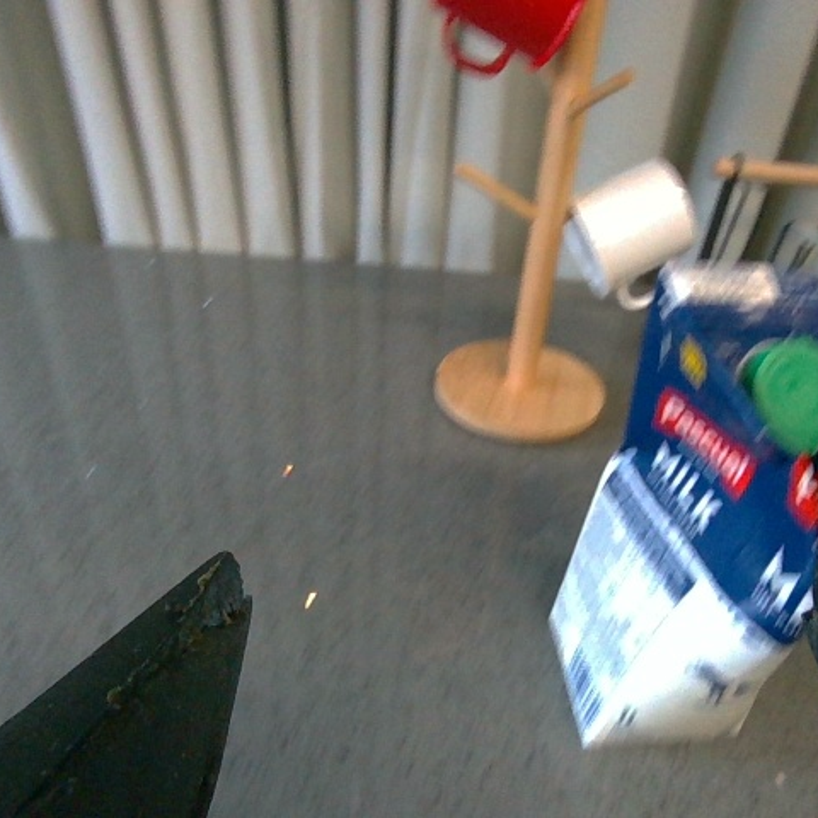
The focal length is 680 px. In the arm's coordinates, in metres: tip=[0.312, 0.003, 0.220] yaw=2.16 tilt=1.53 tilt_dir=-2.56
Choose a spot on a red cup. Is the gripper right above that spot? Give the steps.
Red cup: pixel (515, 26)
Spot straight below the gripper: below the picture
Gap right in the picture ≈ 0.016 m
Gap up in the picture ≈ 0.333 m
Picture right, in the arm's axes = (cos(yaw), sin(yaw)) = (cos(2.16), sin(2.16)) = (-0.556, 0.831)
Picture up, in the arm's axes = (-sin(yaw), cos(yaw)) = (-0.831, -0.556)
Move = gap right * picture right + gap up * picture up = 0.016 * (-0.556, 0.831) + 0.333 * (-0.831, -0.556) = (-0.286, -0.172) m
Goal = tip + move = (0.312, 0.003) + (-0.286, -0.172) = (0.026, -0.169) m
Length of the move = sqrt((-0.286)^2 + (-0.172)^2) = 0.334 m
Lined up (within 0.02 m)? 0.334 >= 0.02, so no
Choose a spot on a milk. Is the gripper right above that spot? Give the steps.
Milk: pixel (711, 510)
Spot straight below the gripper: below the picture
Gap right in the picture ≈ 0.090 m
Gap up in the picture ≈ 0.111 m
Picture right, in the arm's axes = (cos(yaw), sin(yaw)) = (cos(2.16), sin(2.16)) = (-0.556, 0.831)
Picture up, in the arm's axes = (-sin(yaw), cos(yaw)) = (-0.831, -0.556)
Move = gap right * picture right + gap up * picture up = 0.090 * (-0.556, 0.831) + 0.111 * (-0.831, -0.556) = (-0.142, 0.013) m
Goal = tip + move = (0.312, 0.003) + (-0.142, 0.013) = (0.170, 0.016) m
Length of the move = sqrt((-0.142)^2 + 0.013^2) = 0.143 m
Lined up (within 0.02 m)? 0.143 >= 0.02, so no
